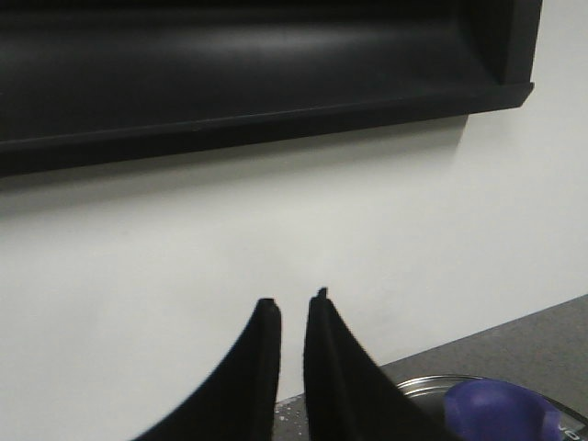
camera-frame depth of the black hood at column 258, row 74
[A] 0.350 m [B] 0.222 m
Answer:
A
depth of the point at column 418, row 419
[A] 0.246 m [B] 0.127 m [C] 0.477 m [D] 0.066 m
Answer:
D
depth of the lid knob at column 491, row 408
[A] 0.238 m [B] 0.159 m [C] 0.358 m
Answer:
A
